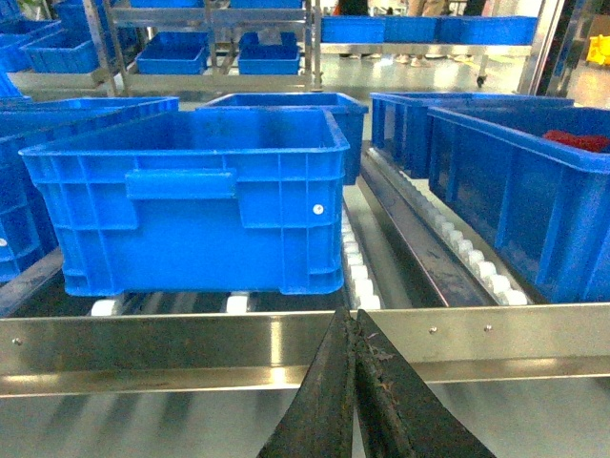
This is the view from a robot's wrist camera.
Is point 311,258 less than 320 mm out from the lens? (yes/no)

no

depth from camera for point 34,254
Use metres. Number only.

0.474

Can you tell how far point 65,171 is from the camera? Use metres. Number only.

0.361

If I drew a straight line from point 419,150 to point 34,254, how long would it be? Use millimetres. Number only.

718

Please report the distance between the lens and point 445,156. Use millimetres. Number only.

713

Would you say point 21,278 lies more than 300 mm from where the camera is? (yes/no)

yes

